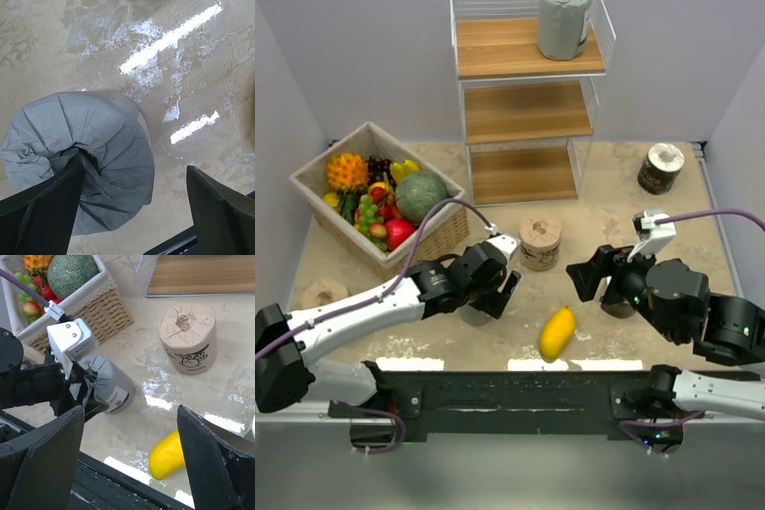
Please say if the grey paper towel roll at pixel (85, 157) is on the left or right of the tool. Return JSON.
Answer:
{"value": "left"}
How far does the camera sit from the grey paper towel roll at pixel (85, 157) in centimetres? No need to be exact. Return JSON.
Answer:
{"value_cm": 15}
